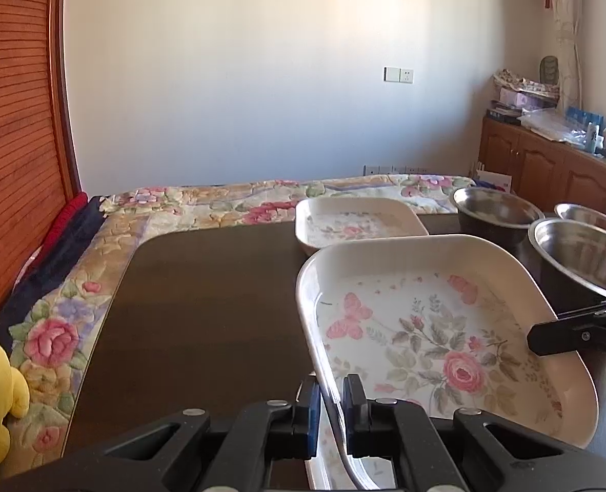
camera depth of the point at (258, 357): 28 centimetres
closest between the point at (410, 191) and the point at (33, 311): the point at (33, 311)
nearest pick (the point at (346, 199), the point at (184, 163)): the point at (346, 199)
real distance the point at (585, 327) to the point at (346, 199): 38 centimetres
lens-to-point at (585, 327) distance: 15 centimetres
